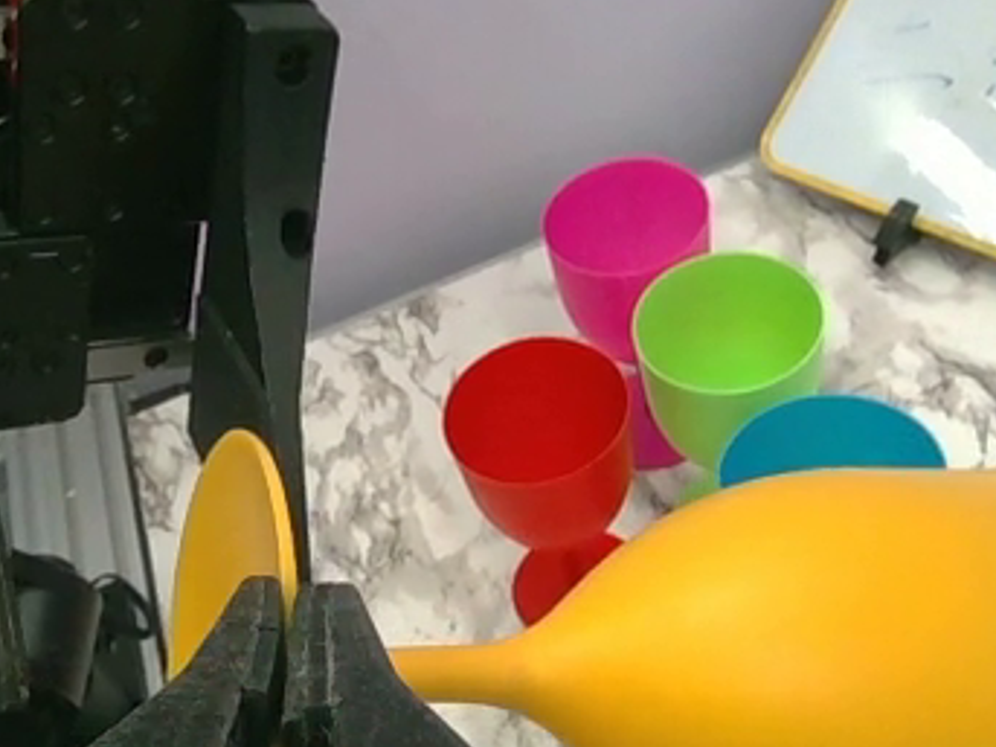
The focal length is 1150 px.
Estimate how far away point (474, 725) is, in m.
0.608
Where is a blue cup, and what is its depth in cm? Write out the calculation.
Position in the image: (817, 431)
Edges: (726, 445), (926, 426)
Size in pixels = √((926 - 726)² + (445 - 426)²) = 201 px
Actual size ≈ 7.6 cm
Distance = focal length × actual size / size in pixels = 1150 × 7.6 / 201 = 43.5 cm
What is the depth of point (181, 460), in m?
0.789
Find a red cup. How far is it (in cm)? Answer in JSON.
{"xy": [538, 411], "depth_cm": 54.4}
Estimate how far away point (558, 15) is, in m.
0.726
